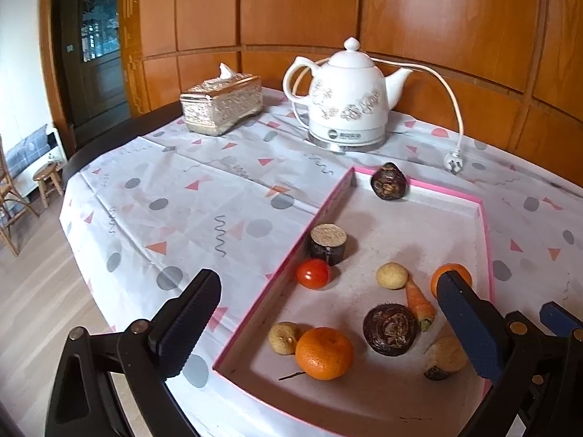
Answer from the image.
<question>In top-left-origin pixel coordinates, would checking whether the y of the small red tomato at pixel (312, 274) exceeds the y of the white kettle return true?</question>
<answer>yes</answer>
<question>Viewing this photo on a small screen that starts at the top and scrolls down, which of the white kettle or the small red tomato at pixel (312, 274) comes into view first?</question>
<answer>the white kettle</answer>
